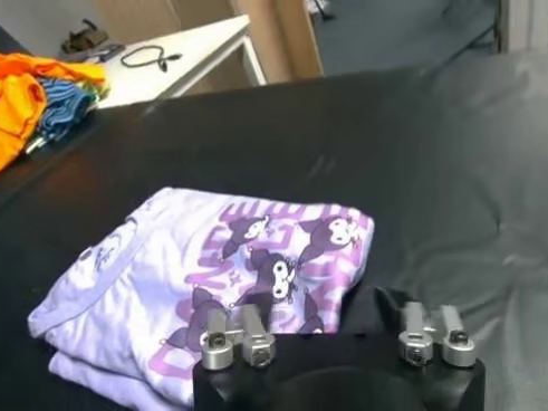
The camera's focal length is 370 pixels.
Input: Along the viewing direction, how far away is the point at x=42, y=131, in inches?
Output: 33.5 in.
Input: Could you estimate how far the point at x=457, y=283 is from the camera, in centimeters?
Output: 25.3 cm.
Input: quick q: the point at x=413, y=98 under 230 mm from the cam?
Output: No.
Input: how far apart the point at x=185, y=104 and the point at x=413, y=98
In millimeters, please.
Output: 445 mm.
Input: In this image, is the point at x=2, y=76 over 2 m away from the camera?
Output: No.
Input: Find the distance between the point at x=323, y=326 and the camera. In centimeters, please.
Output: 23.5 cm.
